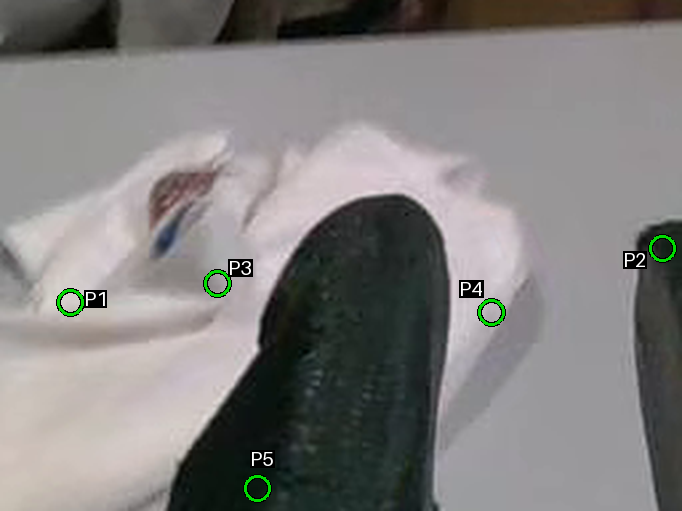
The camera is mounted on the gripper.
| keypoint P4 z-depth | 14.8 inches |
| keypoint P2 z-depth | 3.5 inches |
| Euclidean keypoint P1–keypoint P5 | 14.1 inches |
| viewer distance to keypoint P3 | 14.2 inches |
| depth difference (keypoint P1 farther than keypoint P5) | 13.6 inches |
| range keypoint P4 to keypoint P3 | 3.7 inches |
